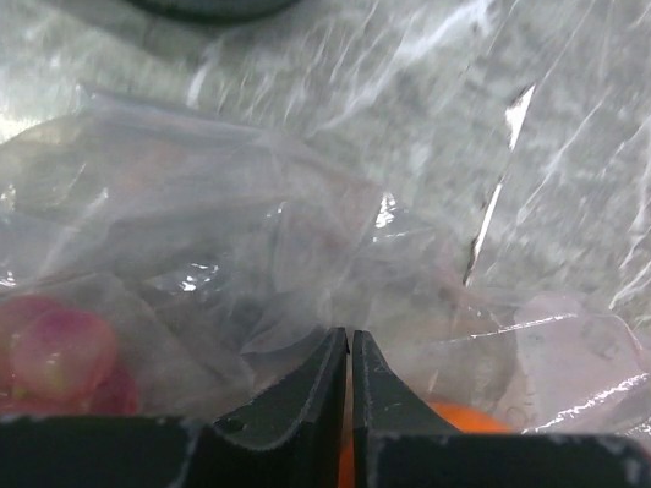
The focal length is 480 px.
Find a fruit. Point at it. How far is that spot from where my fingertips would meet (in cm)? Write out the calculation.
Where the fingertips would meet: pixel (348, 341), depth ≈ 14.9 cm
Fruit: pixel (64, 354), depth ≈ 11.6 cm
Forward = object depth - fingertip depth = 11.6 - 14.9 = -3.3 cm
Right of the fingertips ≈ -6.8 cm
Down from the fingertips ≈ -0.1 cm
Total distance = √(forward² + right² + down²) = √((-3.3)² + (-6.8)² + (-0.1)²) = 7.6 cm
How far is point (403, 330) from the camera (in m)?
0.17
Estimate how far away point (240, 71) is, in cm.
12.9
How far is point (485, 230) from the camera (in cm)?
18.0
